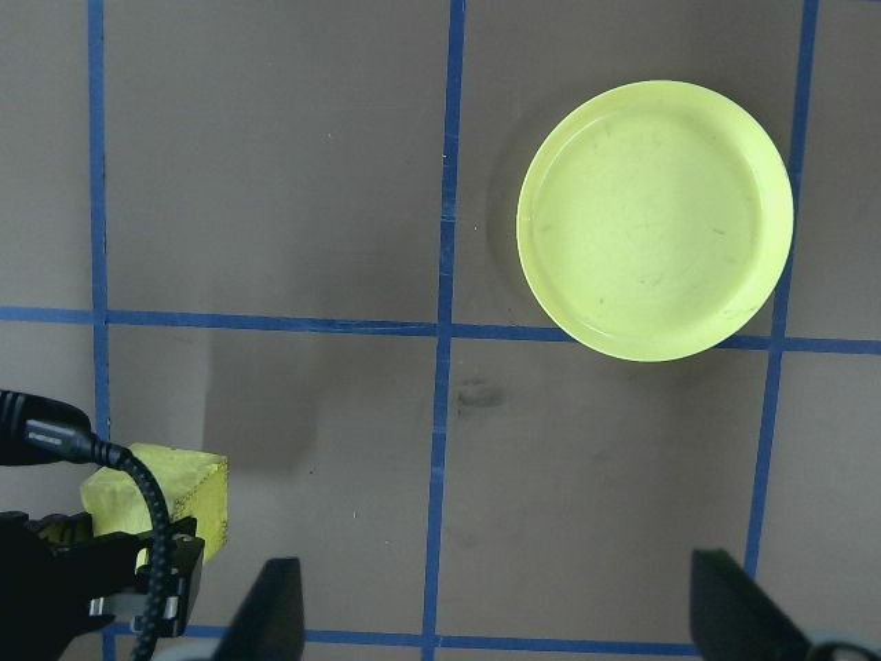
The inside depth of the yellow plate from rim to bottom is 0.013 m.
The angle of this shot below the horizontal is 82 degrees.
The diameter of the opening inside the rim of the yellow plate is 0.174 m.
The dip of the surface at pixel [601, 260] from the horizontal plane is 1 degree.
